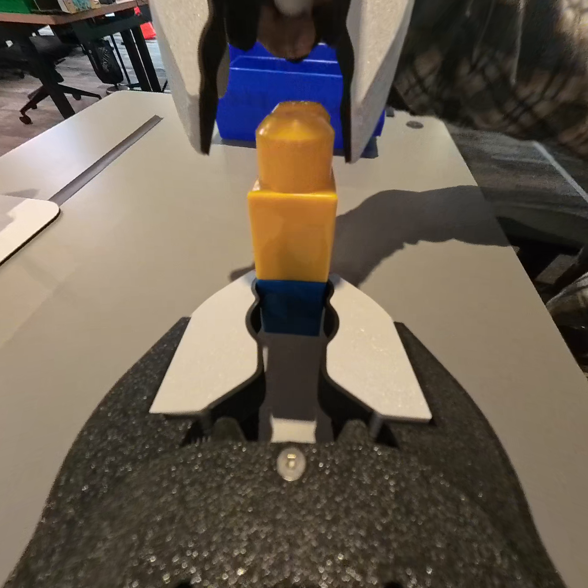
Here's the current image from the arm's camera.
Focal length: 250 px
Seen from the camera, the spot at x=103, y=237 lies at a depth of 29.2 centimetres.
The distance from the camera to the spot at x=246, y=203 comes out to 33.9 centimetres.
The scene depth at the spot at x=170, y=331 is 8.6 centimetres.
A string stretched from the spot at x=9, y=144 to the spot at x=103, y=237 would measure 283.3 centimetres.
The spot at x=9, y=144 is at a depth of 194.3 centimetres.
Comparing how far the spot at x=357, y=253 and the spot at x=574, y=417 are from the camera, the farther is the spot at x=357, y=253.
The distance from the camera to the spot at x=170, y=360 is 7.5 centimetres.
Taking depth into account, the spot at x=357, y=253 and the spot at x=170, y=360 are 24.7 centimetres apart.
